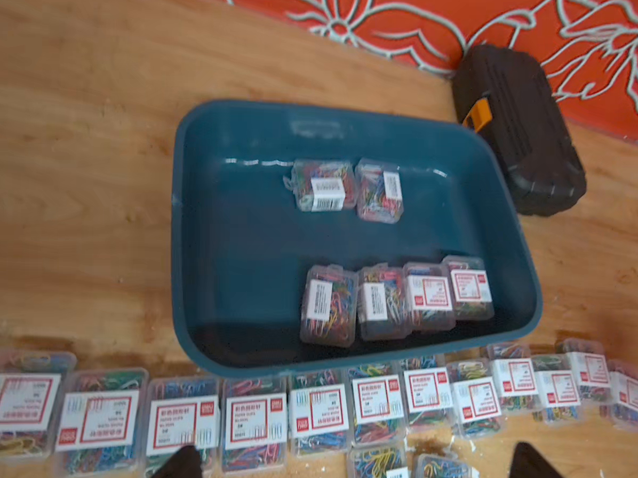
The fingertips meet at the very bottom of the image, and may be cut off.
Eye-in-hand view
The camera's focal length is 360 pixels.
Lateral shift needed to align the end effector with the shallow teal tray at (247, 250)? Answer in a sentence.
The TCP must translate sideways to align with the shallow teal tray at (247, 250), by 11.0 centimeters to the left.

Determine the axial distance between the fingertips and the shallow teal tray at (247, 250). Answer in a sentence.
Measured along the approach axis, the fingertips are short of the shallow teal tray at (247, 250) by 27.0 centimeters.

